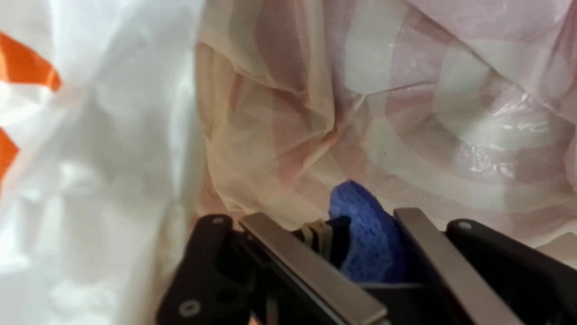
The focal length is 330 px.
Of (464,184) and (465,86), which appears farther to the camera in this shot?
(464,184)

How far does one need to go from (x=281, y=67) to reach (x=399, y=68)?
61mm

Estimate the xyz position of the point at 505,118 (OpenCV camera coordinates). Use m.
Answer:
(0.111, -0.024, 0.170)

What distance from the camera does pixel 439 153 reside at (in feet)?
0.635

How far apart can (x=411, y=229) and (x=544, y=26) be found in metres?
0.104

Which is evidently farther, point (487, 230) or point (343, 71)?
point (343, 71)

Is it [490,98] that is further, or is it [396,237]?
[490,98]

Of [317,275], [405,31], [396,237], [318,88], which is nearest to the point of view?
[317,275]

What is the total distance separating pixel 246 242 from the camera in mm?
112

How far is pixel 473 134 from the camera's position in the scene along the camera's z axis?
7.12 inches

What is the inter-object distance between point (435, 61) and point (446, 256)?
100 mm

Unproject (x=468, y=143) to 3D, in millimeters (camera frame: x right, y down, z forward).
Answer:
(100, -11, 185)

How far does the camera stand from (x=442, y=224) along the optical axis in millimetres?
218

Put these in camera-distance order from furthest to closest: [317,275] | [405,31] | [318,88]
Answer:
[318,88], [405,31], [317,275]

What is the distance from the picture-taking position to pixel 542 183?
0.190 metres

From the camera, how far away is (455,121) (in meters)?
0.178

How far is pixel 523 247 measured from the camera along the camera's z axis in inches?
4.44

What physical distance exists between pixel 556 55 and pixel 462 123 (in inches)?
1.89

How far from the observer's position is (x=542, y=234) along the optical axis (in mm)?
202

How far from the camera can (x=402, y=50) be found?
15.9cm

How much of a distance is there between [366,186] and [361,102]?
6.3cm

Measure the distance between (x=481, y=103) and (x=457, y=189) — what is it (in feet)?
0.198

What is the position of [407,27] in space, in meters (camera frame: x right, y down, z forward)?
(0.054, -0.062, 0.151)
